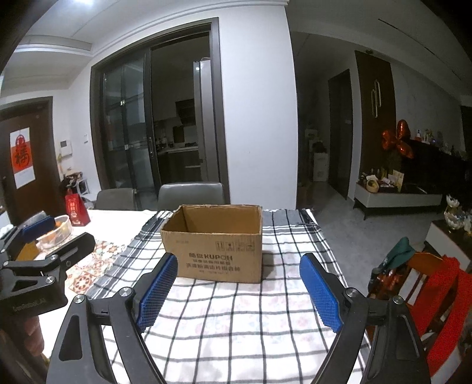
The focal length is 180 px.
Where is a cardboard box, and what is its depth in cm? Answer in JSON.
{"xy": [215, 243], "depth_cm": 38.0}
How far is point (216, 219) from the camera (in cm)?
52.2
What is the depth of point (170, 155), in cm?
351.7
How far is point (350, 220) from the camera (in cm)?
202.5
